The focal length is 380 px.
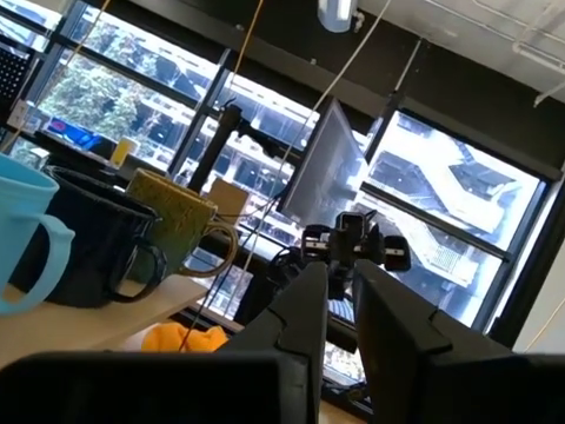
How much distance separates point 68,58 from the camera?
12.066ft

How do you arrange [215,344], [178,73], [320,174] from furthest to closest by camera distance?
[178,73] → [320,174] → [215,344]

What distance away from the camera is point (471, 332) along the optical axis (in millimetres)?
64

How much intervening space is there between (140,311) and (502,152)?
11.925ft

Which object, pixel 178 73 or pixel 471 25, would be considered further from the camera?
pixel 178 73

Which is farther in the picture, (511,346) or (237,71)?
(237,71)

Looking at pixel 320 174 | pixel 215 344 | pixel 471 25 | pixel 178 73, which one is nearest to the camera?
pixel 215 344

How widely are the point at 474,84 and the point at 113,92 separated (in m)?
3.314

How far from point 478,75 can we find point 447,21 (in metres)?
0.587

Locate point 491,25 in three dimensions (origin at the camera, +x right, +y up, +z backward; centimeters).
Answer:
(164.0, 146.5, -288.8)

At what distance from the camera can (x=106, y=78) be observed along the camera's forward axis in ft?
11.993

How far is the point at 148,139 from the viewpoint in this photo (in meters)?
3.616

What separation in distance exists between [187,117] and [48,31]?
1.459 m

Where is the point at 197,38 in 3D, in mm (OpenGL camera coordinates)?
(-791, 1617, -3603)

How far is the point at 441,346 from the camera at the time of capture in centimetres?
5.9

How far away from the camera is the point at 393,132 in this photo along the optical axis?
3.447 meters

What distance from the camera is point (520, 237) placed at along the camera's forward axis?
3.241m

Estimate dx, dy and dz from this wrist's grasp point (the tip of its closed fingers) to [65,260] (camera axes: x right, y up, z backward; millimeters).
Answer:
(-137, -7, -108)

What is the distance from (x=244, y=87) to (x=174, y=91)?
649 millimetres

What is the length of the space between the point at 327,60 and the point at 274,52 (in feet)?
1.598

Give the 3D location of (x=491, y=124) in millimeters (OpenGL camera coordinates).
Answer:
(1864, 783, -3286)

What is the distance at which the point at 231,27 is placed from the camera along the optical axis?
3.516 m

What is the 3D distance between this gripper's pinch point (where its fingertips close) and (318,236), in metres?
0.549

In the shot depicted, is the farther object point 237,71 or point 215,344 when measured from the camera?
point 237,71

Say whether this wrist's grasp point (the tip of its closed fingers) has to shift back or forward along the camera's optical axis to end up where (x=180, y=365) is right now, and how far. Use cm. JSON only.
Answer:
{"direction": "back", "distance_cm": 7.2}

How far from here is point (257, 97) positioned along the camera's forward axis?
3564 mm

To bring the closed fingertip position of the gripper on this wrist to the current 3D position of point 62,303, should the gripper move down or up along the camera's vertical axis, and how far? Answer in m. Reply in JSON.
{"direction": "down", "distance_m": 0.051}
